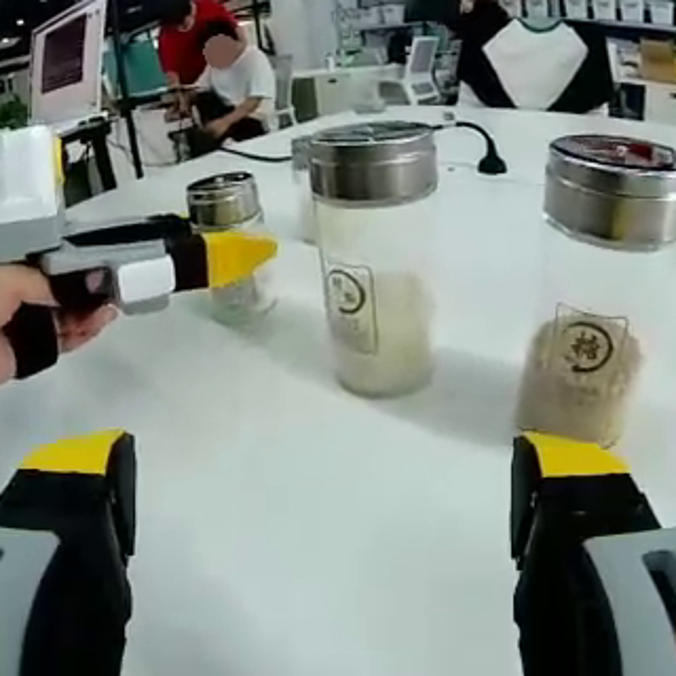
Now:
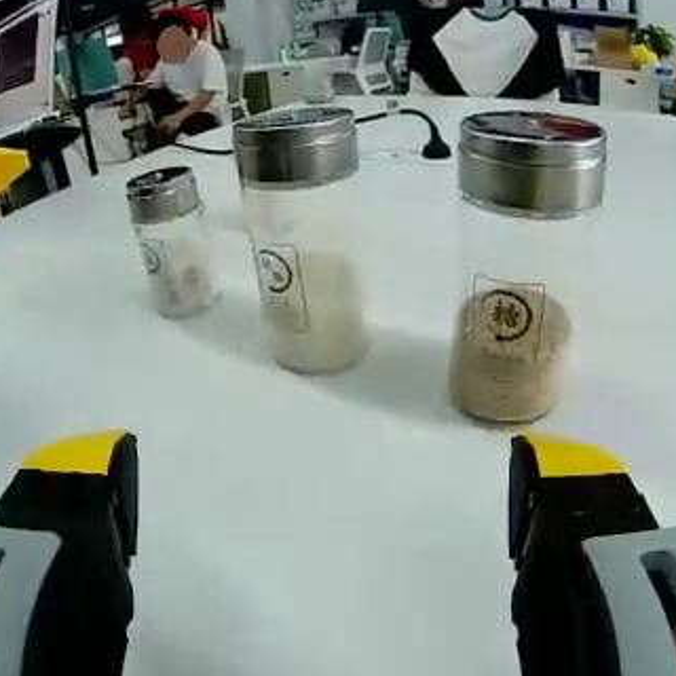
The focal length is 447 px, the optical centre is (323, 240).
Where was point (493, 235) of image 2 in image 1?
[578, 264]
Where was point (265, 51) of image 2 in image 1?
[311, 58]
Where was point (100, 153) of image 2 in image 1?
[145, 155]
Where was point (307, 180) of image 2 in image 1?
[384, 199]
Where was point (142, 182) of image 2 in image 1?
[201, 187]
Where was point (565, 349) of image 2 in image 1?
[636, 380]
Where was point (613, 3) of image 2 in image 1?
[658, 15]
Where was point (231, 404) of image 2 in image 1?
[291, 424]
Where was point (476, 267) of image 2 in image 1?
[557, 295]
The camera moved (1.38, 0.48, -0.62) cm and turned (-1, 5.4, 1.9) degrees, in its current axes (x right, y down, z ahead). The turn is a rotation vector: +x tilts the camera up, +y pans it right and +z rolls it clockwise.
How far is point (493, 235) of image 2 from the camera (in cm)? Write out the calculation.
In image 1: (578, 264)
Lens distortion: too large to triangulate
Depth ≈ 13.8 cm
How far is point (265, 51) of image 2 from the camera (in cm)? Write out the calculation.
In image 1: (311, 58)
Lens distortion: too large to triangulate
Depth ≈ 574.9 cm
